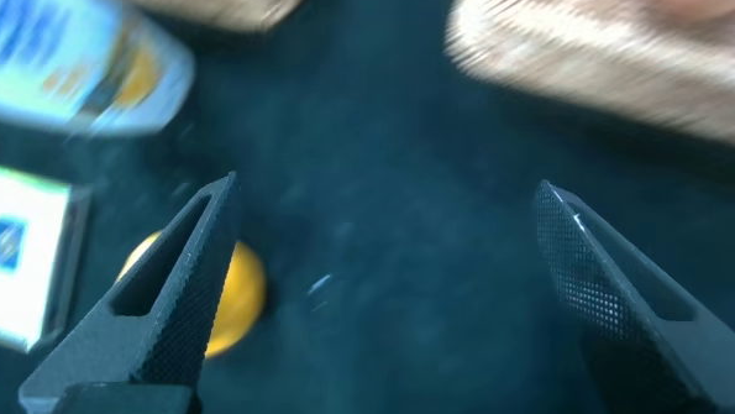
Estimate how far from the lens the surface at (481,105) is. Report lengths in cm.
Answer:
22.7cm
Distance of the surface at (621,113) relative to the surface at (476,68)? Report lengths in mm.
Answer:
82mm
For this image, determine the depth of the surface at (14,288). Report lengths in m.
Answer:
0.235m
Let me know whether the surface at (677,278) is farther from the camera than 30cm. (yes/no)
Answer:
no
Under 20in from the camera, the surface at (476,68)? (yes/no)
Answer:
yes
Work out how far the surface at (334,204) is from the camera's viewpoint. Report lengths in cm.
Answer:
23.4cm
